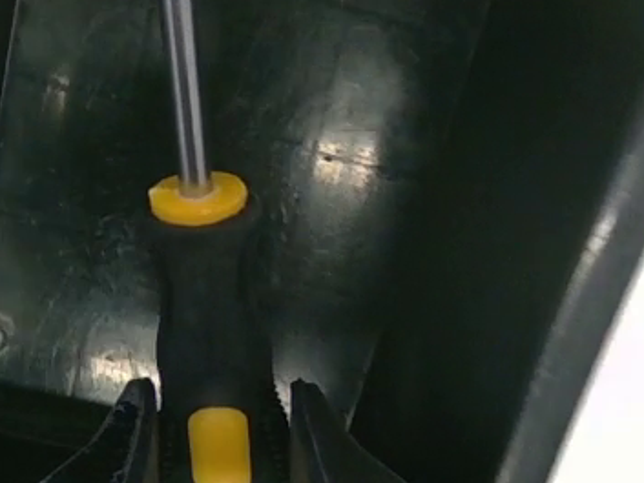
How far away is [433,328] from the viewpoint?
167 millimetres

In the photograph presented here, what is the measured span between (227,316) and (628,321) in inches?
4.47

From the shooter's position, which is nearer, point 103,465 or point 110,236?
point 103,465

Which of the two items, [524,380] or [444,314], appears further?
[444,314]

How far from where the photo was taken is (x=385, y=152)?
18.4cm

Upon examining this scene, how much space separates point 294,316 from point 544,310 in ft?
0.253

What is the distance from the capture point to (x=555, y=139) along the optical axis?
5.36 inches

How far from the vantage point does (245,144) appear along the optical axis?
0.180 m

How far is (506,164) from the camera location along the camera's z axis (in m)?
0.152

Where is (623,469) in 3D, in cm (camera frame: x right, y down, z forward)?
(7.7, 5.9, 20.8)

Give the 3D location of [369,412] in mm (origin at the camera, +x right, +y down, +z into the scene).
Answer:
(11, 42, 191)

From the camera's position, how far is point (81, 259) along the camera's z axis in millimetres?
180

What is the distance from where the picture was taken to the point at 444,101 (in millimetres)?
183

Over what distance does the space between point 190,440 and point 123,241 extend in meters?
0.068

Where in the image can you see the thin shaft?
(176, 28)

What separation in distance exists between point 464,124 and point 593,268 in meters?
0.066

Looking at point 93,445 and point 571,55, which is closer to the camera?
point 93,445

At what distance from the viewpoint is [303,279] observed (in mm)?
188
